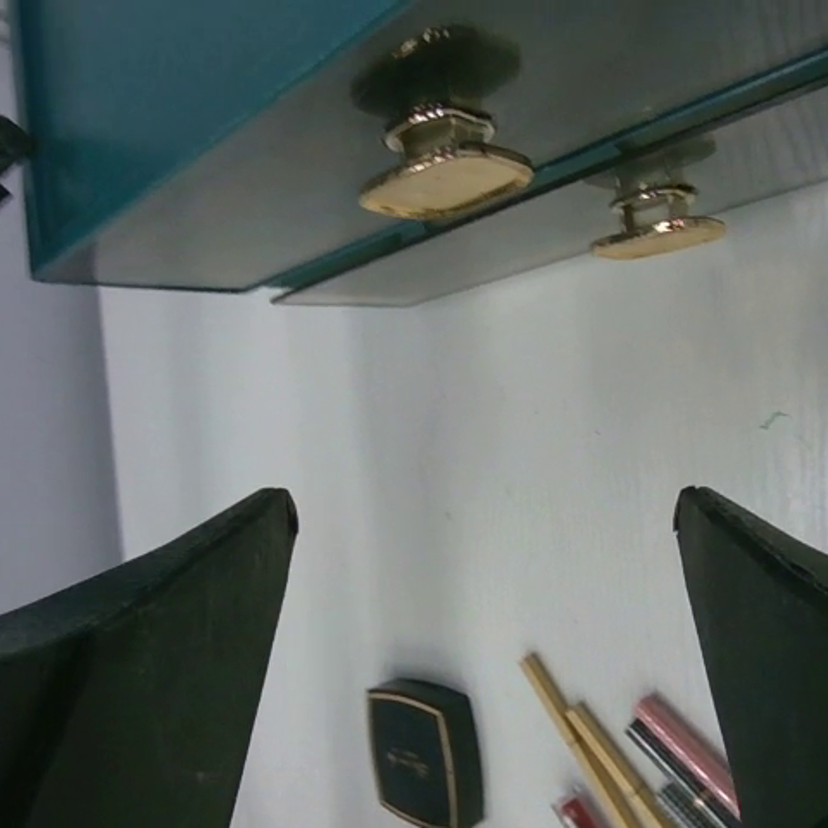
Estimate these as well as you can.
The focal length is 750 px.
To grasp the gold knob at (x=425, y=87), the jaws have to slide left.
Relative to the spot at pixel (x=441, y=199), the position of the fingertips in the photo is lower.
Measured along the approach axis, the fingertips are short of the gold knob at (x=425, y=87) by 6 centimeters.
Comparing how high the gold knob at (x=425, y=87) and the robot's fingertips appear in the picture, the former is higher.
